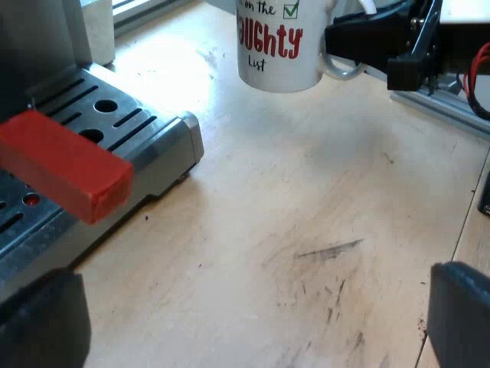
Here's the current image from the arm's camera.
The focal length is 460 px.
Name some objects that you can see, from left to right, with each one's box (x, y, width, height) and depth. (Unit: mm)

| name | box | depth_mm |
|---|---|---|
| red rectangular block | [0, 110, 134, 114] | 151 |
| silver espresso machine | [0, 0, 204, 302] | 398 |

